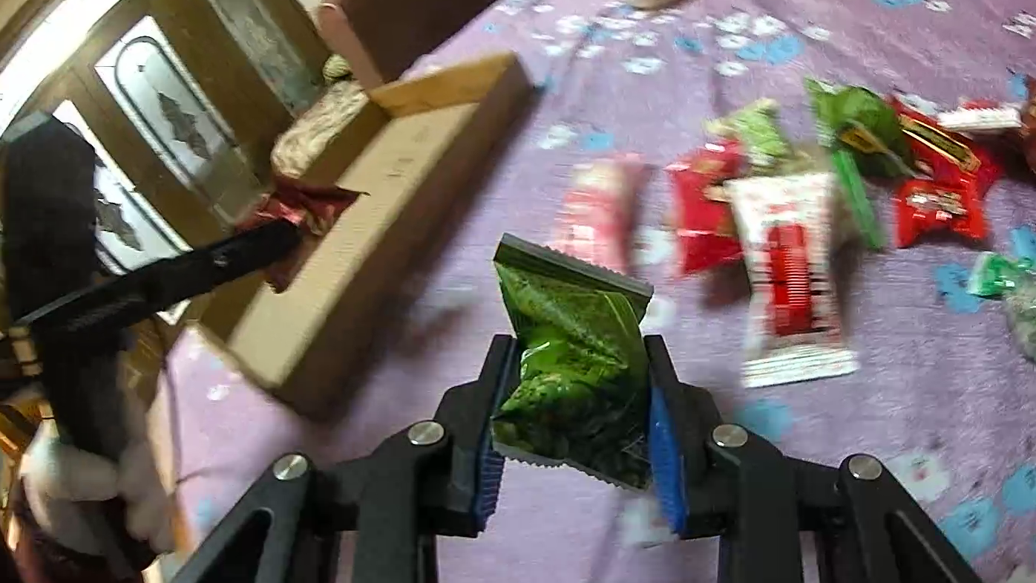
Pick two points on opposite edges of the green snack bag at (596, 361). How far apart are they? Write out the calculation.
Actual span ~ 3.0 cm
Endpoints: (521, 360), (647, 362)
Span in the image = sqrt((647 - 521)**2 + (362 - 360)**2) = 126 px
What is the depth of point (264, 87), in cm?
250.6
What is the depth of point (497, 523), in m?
0.140
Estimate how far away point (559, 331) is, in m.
0.109
